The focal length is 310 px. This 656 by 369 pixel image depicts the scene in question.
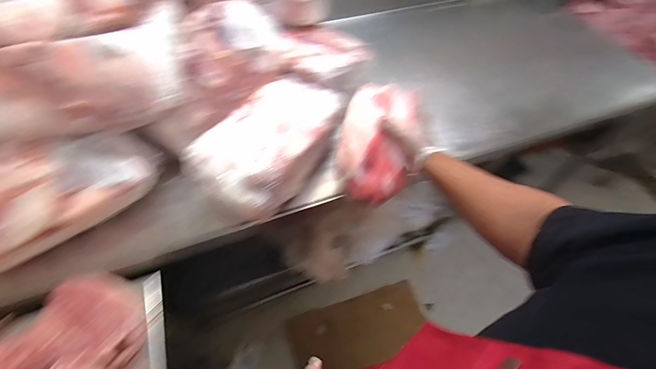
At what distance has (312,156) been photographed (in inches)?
26.54

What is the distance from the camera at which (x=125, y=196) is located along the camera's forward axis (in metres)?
0.58

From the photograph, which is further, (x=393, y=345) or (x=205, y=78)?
(x=393, y=345)

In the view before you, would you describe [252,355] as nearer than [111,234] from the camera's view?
No

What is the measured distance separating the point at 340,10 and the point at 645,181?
2.12 metres

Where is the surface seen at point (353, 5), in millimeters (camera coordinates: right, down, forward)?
(114, -784, 1365)

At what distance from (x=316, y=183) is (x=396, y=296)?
85.9 centimetres

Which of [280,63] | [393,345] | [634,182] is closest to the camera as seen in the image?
[280,63]

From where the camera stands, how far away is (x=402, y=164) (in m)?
0.61

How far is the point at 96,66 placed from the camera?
0.50 metres

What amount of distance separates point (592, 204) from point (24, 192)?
267.9 cm

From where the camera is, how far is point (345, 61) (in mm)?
752

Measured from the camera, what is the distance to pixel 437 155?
56.8 cm

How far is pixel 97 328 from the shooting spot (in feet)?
1.55

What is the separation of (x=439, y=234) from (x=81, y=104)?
4.605 feet

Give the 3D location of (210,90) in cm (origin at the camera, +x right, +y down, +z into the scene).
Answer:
(-24.1, -19.2, 64.2)

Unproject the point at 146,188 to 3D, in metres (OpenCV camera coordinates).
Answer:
(-0.346, 0.007, 0.594)

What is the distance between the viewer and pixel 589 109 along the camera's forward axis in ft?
3.46

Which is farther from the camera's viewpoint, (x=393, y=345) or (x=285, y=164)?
(x=393, y=345)

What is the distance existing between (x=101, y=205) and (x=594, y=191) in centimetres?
252.3

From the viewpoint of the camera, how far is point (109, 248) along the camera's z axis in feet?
1.92

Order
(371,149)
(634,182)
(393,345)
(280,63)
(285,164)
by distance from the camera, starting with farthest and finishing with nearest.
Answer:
(634,182) > (393,345) > (280,63) > (371,149) > (285,164)

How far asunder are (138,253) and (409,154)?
1.817 feet
